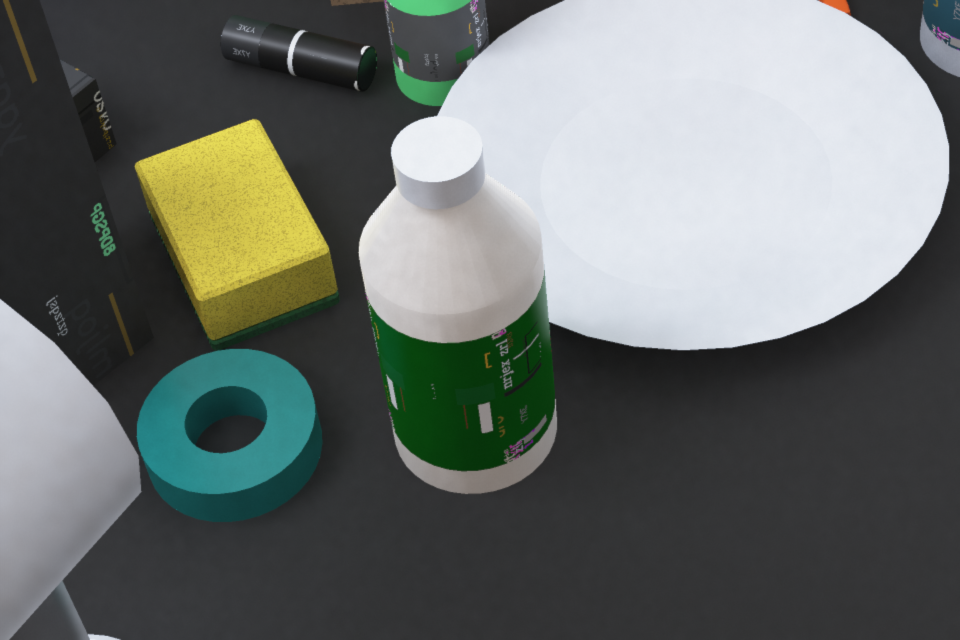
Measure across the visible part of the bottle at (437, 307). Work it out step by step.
Physical span ≈ 6.1 cm
Edges: (371, 320), (545, 288)
Apparent span = √((545 - 371)² + (320 - 288)²) = 177 px
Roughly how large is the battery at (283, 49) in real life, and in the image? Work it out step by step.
Physical span ≈ 7.3 cm
Edges: (222, 35), (375, 70)
Apparent span = √((375 - 222)² + (70 - 35)²) = 157 px
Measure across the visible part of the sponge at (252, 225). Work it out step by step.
Physical span ≈ 5.9 cm
Edges: (172, 263), (303, 202)
Apparent span = √((303 - 172)² + (263 - 202)²) = 145 px
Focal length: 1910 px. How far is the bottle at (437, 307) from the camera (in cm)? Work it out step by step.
Distance from the camera = focal length × physical span / apparent span = 1910 × 6.1 / 177 = 65.8 cm
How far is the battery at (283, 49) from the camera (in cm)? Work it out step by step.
Distance from the camera = focal length × physical span / apparent span = 1910 × 7.3 / 157 = 88.8 cm
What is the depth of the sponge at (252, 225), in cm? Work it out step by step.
Distance from the camera = focal length × physical span / apparent span = 1910 × 5.9 / 145 = 77.7 cm
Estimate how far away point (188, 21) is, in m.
0.908
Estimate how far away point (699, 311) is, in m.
0.757
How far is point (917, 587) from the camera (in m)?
0.682
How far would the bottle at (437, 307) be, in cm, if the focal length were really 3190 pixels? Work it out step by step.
Distance from the camera = focal length × physical span / apparent span = 3190 × 6.1 / 177 = 109.9 cm
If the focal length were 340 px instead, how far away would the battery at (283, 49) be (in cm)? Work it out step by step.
Distance from the camera = focal length × physical span / apparent span = 340 × 7.3 / 157 = 15.8 cm
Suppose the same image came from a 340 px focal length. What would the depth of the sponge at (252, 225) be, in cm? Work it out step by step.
Distance from the camera = focal length × physical span / apparent span = 340 × 5.9 / 145 = 13.8 cm
